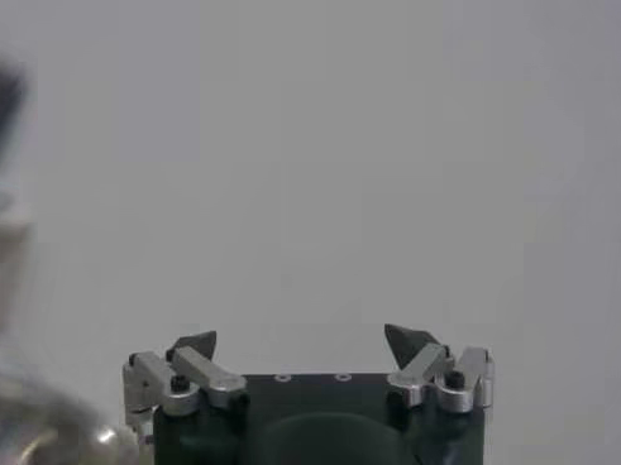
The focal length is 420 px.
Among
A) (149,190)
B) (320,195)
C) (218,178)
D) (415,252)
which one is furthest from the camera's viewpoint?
(149,190)

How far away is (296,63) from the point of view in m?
0.563

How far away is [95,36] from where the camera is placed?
81.4cm

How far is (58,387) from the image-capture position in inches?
25.13

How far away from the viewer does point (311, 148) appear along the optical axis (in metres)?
0.527

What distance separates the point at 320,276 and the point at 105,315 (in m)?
0.370

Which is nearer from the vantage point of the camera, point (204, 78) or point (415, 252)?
point (415, 252)

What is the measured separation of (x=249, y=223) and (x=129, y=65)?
43.0cm

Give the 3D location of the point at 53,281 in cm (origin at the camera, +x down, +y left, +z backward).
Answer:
(8.5, 45.3, -70.1)

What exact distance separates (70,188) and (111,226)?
0.499 feet

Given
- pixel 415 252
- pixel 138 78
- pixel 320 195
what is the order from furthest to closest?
pixel 138 78 → pixel 320 195 → pixel 415 252

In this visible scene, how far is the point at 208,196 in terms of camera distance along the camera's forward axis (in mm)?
595

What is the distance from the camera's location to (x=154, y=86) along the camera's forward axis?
701mm

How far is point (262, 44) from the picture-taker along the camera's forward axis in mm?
601

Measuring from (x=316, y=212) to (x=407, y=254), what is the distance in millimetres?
122

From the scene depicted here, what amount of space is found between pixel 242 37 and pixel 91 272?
1.461ft

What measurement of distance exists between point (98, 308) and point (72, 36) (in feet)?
1.972

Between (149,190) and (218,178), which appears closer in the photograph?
(218,178)

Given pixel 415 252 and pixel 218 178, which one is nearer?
pixel 415 252

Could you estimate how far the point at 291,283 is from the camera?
504 millimetres

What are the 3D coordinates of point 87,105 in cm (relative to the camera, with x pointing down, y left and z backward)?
(-24.4, 42.8, -77.5)

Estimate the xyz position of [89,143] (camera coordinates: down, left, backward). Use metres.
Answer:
(-0.165, 0.411, -0.747)

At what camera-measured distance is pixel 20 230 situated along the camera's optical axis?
756mm
